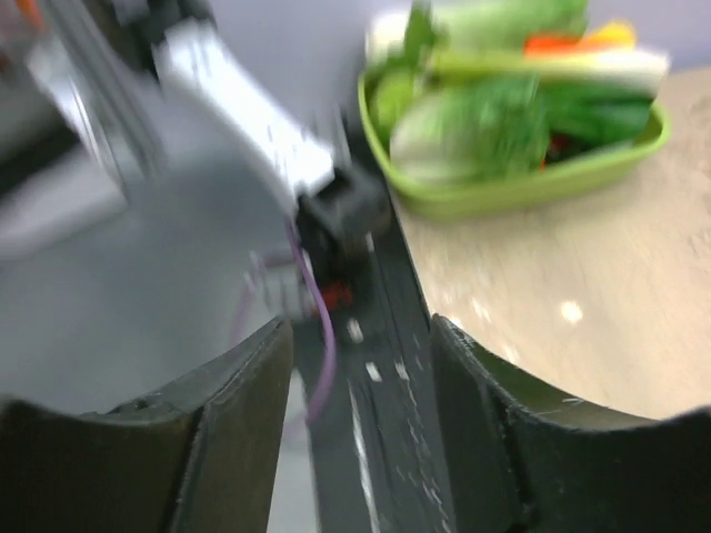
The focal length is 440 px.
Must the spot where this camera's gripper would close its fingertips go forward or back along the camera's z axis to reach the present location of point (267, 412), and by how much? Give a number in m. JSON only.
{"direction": "back", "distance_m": 0.036}

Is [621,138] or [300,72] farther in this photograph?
[300,72]

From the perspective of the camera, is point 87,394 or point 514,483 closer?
point 514,483

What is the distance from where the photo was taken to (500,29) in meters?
0.555

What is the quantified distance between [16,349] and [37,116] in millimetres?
268

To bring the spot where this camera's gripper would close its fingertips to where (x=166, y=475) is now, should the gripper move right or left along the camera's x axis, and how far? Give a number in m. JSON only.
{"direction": "left", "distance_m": 0.025}

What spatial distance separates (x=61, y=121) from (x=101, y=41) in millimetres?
105

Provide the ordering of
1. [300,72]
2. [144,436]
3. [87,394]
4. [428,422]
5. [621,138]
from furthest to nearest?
[300,72], [621,138], [87,394], [428,422], [144,436]

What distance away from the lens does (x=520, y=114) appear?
420 millimetres

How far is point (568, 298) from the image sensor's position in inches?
19.10

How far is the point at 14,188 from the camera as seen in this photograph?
51.1 centimetres

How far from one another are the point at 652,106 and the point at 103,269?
71.1cm

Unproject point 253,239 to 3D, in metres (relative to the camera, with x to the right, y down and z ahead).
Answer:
(-0.142, -0.044, 0.561)

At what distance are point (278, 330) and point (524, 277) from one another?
17.01 inches

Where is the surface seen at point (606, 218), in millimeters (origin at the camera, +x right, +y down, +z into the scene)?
(302, -69, 541)

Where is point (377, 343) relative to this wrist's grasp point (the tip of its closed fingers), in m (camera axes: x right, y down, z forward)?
(0.015, 0.058, 0.320)

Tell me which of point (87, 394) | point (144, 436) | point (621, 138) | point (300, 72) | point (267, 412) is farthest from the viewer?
point (300, 72)

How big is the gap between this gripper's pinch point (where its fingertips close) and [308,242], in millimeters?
281

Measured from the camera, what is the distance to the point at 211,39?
0.415m

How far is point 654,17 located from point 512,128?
17.55 inches

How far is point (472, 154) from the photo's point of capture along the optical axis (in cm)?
45.1

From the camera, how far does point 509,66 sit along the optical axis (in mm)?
502

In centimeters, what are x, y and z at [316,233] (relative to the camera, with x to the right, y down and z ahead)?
(-4.5, -3.7, 40.6)

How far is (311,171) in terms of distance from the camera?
15.96 inches

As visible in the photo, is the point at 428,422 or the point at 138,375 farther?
the point at 138,375

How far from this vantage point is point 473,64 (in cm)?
49.7

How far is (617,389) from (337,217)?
321mm
